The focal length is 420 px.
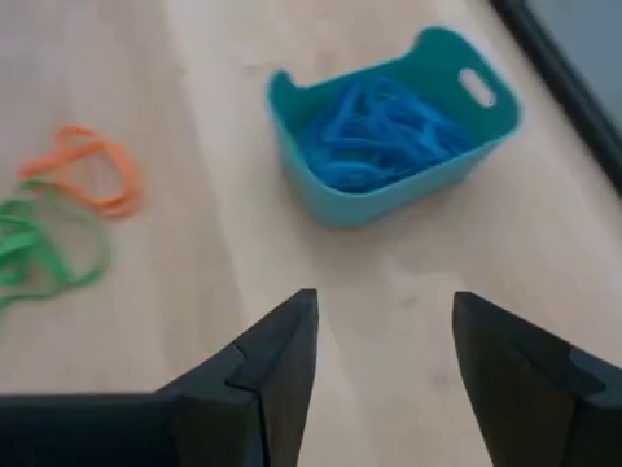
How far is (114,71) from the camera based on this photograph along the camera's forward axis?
1.063ft

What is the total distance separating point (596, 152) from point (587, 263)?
0.10 meters

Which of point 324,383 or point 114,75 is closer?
point 324,383

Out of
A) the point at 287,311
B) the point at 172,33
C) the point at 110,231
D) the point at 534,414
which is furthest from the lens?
the point at 172,33

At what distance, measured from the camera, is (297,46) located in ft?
1.16

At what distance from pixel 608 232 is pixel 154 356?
1.058 feet

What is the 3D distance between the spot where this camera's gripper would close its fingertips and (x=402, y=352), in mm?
155

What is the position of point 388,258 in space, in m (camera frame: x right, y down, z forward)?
(0.051, 0.017, 0.275)

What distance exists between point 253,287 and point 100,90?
188 mm

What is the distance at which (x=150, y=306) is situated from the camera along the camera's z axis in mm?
251

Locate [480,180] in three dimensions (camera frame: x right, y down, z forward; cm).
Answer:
(12.8, -4.0, 30.8)

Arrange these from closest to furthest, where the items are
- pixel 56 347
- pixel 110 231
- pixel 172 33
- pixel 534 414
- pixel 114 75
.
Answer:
pixel 534 414, pixel 56 347, pixel 110 231, pixel 114 75, pixel 172 33

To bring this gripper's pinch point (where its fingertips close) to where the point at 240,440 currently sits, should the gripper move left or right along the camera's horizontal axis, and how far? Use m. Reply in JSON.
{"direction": "left", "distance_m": 0.029}

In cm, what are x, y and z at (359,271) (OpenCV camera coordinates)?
(3.2, 2.5, 27.0)

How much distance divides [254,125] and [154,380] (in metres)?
0.18

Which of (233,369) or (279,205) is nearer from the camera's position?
(233,369)

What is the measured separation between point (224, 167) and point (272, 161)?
3.3 centimetres

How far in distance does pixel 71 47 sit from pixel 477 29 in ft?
1.13

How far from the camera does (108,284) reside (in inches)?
10.05

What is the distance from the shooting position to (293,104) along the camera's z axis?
0.923 ft

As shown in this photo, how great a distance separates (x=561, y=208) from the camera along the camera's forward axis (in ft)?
0.99

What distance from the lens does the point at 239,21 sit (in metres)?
0.36

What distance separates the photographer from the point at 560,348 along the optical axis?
7.2 centimetres

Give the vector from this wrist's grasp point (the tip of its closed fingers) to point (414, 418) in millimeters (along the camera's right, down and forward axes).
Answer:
(39, 86, 126)

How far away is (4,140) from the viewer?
0.29 m

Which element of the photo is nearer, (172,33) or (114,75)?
(114,75)

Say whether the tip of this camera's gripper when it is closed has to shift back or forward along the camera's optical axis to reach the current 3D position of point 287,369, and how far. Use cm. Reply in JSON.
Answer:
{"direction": "back", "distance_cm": 3.4}
